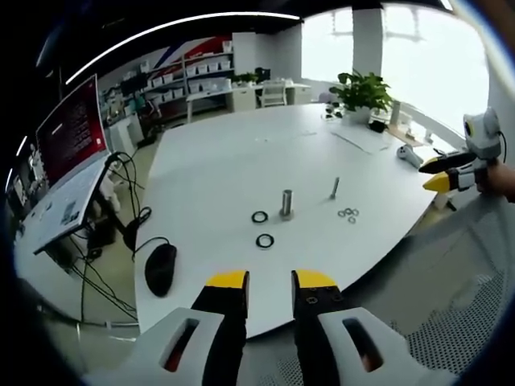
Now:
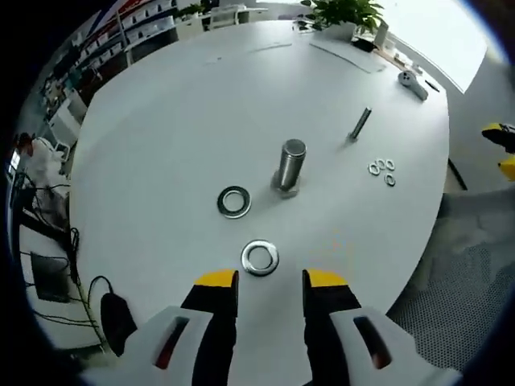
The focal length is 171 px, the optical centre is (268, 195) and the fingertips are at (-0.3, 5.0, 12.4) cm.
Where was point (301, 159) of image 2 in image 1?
[290, 196]
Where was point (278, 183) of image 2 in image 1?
[282, 212]
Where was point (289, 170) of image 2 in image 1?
[286, 204]
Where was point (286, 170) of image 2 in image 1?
[285, 204]
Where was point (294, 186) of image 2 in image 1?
[290, 214]
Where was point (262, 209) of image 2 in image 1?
[272, 225]
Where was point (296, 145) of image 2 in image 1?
[289, 191]
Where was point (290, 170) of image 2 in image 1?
[287, 203]
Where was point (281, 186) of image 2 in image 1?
[283, 213]
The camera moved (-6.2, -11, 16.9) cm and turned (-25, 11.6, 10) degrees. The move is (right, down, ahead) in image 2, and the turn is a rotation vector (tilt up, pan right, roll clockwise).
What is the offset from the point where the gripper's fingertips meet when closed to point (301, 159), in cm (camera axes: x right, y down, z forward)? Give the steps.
In image 1: (290, 196)
Lens distortion: small
Without the rotation = (290, 196) rotated by (25, -11.6, -10) degrees = (248, 116)
Parallax in x = 248 - 301 = -53 px
Pixels from centre = 248 - 268 = -20 px
Depth = (focal length * move right - pixels from centre * move ahead) / parallax = (171 * (-6.2) - (-20) * 16.9) / (-53) = (-1060.2 - (-338)) / (-53) = -722.2 / (-53) = 13.6 cm
Right of the camera = (x - centre x) * depth / focal length = (301 - 268) * 13.6 / 171 = 2.6 cm
Down from the camera = (y - centre y) * depth / focal length = (159 - 195) * 13.6 / 171 = -2.9 cm
Offset = (right, down, depth) - fingertips = (2.6, -2.9, 13.6) - (-0.3, 5.0, 12.4) = (2.9, -7.9, 1.2) cm
Would the fingertips close on that exact spot? no
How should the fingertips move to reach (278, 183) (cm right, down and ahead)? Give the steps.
In image 1: (282, 212)
Lens distortion: small
Without the rotation = (282, 212) rotated by (25, -11.6, -10) degrees = (243, 135)
Parallax in y = 135 - 183 = -48 px
Pixels from centre = 135 - 195 = -60 px
Depth = (focal length * move down - pixels from centre * move ahead) / parallax = (171 * (-11) - (-60) * 16.9) / (-48) = (-1881 - (-1014)) / (-48) = -867 / (-48) = 18.1 cm
Right of the camera = (x - centre x) * depth / focal length = (278 - 268) * 18.1 / 171 = 1.1 cm
Down from the camera = (y - centre y) * depth / focal length = (183 - 195) * 18.1 / 171 = -1.3 cm
Offset = (right, down, depth) - fingertips = (1.1, -1.3, 18.1) - (-0.3, 5.0, 12.4) = (1.4, -6.3, 5.7) cm
Would the fingertips close on that exact spot? no
